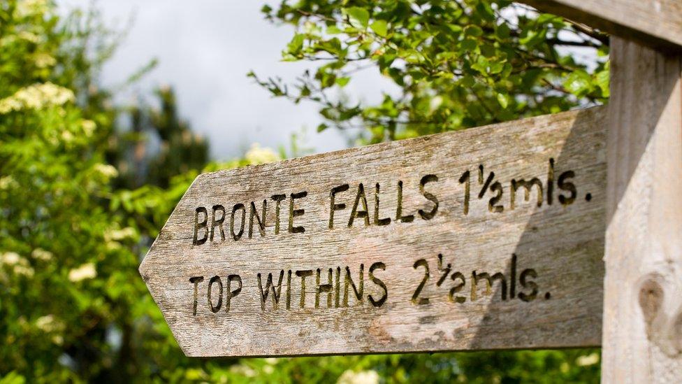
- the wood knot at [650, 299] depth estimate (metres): 1.2
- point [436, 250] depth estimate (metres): 1.4
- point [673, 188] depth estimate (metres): 1.2
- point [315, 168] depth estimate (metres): 1.5
